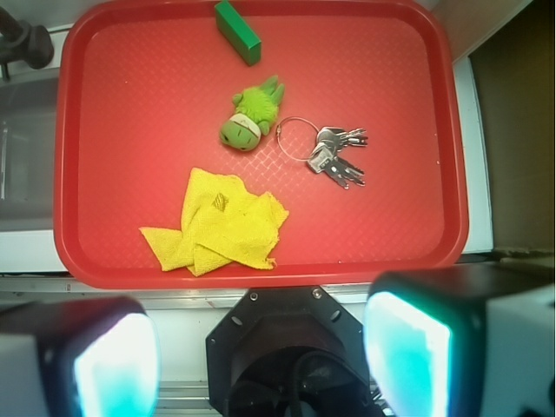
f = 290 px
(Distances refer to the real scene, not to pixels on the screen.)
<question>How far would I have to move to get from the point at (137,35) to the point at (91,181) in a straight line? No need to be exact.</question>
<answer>174 millimeters</answer>
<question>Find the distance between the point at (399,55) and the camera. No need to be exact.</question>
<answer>315 millimeters</answer>
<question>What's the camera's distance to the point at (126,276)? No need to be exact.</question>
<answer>286 millimeters</answer>
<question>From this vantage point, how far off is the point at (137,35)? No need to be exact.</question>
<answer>312 millimeters</answer>
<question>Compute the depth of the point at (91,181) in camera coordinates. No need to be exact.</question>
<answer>301 millimeters</answer>
